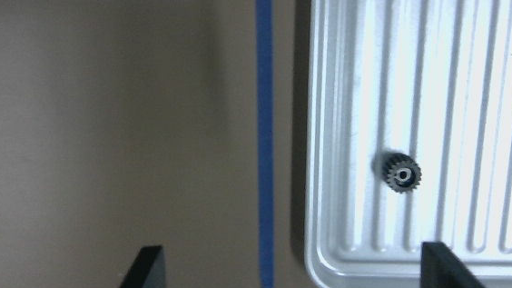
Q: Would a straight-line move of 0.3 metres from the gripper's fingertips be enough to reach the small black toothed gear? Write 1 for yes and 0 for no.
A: 1
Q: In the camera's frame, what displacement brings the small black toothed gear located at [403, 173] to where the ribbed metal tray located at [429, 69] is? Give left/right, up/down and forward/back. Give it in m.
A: Right: 0.013 metres; up: 0.062 metres; back: 0.007 metres
